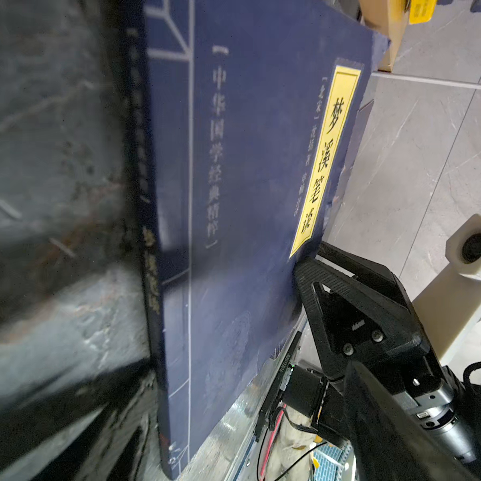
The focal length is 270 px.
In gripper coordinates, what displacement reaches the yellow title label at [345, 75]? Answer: right 4.2 cm; up 9.0 cm; forward 7.0 cm
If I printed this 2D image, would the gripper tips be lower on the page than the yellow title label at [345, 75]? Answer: yes
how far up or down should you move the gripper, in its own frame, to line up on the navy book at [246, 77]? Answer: up 8.9 cm
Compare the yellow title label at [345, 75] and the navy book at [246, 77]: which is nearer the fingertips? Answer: the navy book
